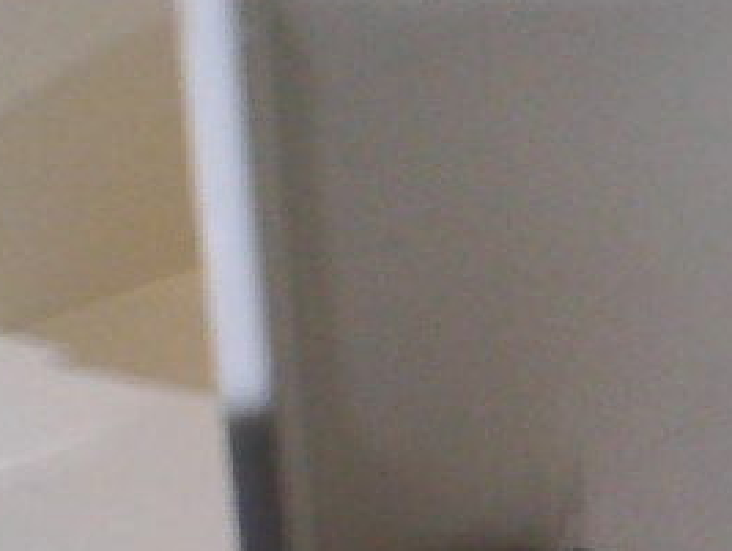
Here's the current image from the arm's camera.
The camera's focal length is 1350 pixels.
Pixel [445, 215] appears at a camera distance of 11 cm.
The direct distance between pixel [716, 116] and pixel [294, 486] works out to 9 cm.
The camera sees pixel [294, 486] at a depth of 9 cm.
